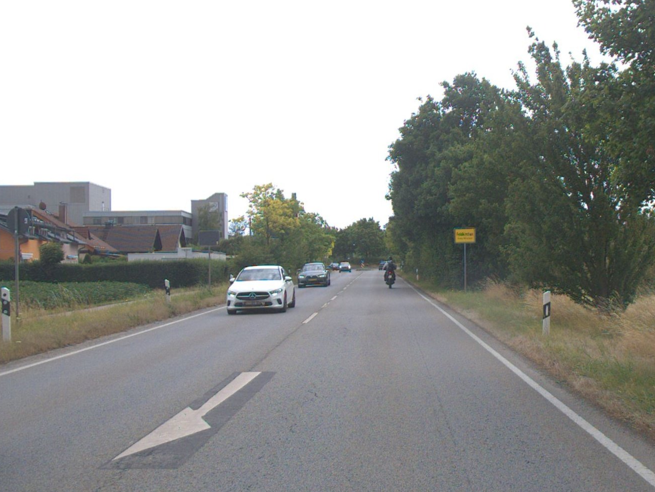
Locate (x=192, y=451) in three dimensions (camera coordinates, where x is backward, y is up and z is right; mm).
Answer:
(-6461, -1548, -1061)

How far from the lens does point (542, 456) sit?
20.4 ft

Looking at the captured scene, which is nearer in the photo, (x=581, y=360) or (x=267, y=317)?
(x=581, y=360)

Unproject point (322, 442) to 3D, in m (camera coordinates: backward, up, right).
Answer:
(-6.82, -1.57, -0.04)

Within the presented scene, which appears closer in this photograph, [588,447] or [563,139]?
[588,447]

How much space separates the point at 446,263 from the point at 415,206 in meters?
3.51

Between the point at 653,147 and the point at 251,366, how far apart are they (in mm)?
6113

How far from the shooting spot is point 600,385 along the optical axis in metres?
8.86

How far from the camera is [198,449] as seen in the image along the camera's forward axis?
21.5ft

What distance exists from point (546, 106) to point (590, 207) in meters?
2.48

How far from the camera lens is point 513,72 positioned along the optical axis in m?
18.2

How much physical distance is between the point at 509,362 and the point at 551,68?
29.6 ft

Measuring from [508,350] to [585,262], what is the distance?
6207mm

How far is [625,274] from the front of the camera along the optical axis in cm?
1864

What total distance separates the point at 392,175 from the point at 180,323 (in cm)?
2706

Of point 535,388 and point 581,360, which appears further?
point 581,360

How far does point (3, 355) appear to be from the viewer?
6452 millimetres

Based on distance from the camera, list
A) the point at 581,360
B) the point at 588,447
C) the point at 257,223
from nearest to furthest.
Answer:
the point at 588,447 < the point at 581,360 < the point at 257,223

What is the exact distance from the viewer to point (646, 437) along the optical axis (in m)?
6.73

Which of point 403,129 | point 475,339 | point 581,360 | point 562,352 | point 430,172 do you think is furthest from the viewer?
point 403,129

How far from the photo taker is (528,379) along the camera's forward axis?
10.3 meters

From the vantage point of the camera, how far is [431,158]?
42017 mm

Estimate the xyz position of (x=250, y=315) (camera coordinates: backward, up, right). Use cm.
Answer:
(-2392, -194, -223)
